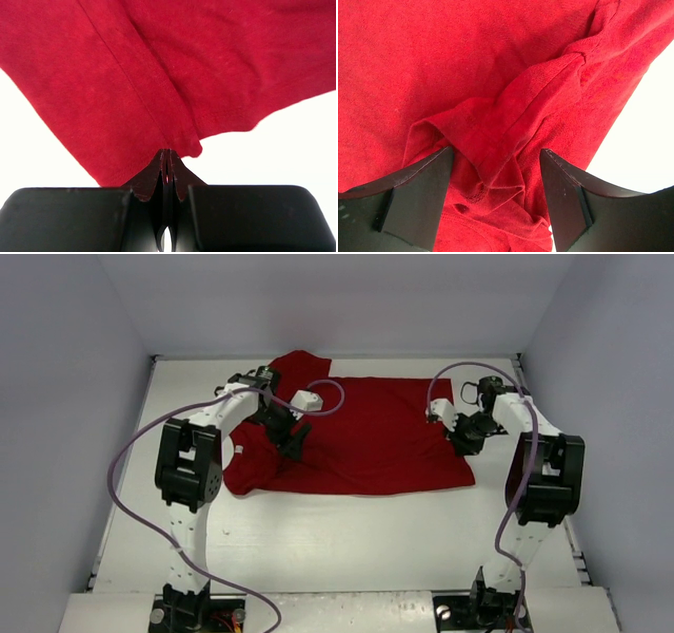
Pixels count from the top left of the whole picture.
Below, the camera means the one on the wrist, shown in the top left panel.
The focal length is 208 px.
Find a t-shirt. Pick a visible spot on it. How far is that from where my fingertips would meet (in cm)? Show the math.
Where the fingertips would meet: at (166, 154), depth ≈ 14.9 cm
T-shirt: at (157, 68), depth ≈ 15.9 cm
Ahead = object depth − fingertip depth = 15.9 − 14.9 = 1.0 cm
Right of the fingertips ≈ -0.6 cm
Down from the fingertips ≈ -6.4 cm
Distance = √(ahead² + right² + down²) = √(1.0² + (-0.6)² + (-6.4)²) = 6.5 cm
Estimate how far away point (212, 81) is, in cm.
16.4
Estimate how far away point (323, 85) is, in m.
0.169
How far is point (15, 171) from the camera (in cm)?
20.0
